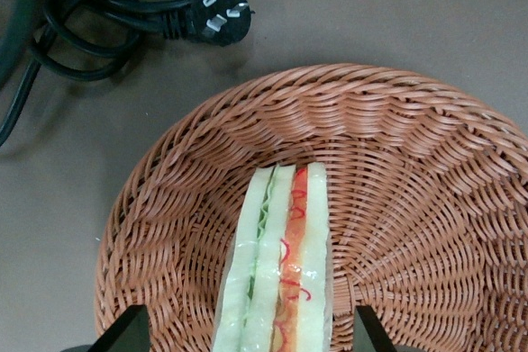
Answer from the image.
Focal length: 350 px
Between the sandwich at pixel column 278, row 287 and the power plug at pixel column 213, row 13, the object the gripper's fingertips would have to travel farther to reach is the power plug.
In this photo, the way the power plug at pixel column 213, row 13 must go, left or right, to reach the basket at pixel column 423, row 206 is right.
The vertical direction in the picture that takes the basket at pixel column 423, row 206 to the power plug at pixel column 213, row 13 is up.
